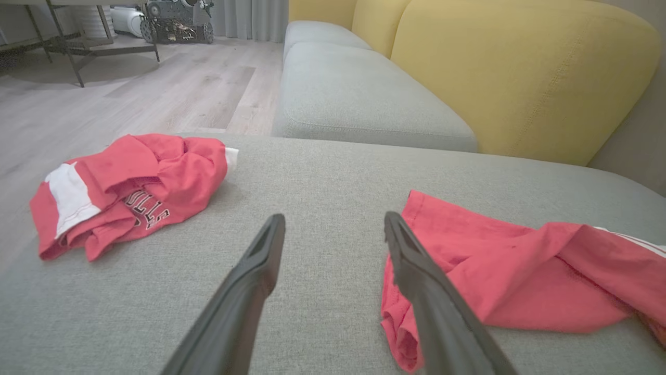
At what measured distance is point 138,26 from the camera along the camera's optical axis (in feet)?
8.016

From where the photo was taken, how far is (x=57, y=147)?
0.949 meters

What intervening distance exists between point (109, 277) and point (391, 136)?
1.943 ft

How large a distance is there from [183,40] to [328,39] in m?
1.942

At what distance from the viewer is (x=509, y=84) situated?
660 mm

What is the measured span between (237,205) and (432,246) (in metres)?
0.220

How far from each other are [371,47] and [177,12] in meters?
2.181

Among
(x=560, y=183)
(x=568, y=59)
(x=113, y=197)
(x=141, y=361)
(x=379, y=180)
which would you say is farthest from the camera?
(x=568, y=59)

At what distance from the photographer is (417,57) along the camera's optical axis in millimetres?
1168

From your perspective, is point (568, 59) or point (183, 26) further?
point (183, 26)

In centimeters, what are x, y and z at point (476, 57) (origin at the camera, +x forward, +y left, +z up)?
(78.2, -45.2, 44.5)

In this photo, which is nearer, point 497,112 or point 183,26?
point 497,112

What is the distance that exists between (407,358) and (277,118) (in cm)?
63.8

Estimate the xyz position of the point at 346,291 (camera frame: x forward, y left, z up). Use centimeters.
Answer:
(22.8, -1.2, -8.4)

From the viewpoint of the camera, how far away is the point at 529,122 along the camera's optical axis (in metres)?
0.626

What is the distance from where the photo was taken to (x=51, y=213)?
245 millimetres

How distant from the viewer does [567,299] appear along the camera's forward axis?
0.763 feet

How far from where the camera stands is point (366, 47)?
164.1 cm

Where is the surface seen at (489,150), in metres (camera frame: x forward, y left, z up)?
(0.725, -0.450, 0.138)

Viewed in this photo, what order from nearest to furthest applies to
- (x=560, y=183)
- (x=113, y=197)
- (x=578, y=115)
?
(x=113, y=197), (x=560, y=183), (x=578, y=115)

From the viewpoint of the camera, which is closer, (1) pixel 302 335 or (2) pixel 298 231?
(1) pixel 302 335

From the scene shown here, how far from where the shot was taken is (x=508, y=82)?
66.0cm

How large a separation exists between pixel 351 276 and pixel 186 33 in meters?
3.322
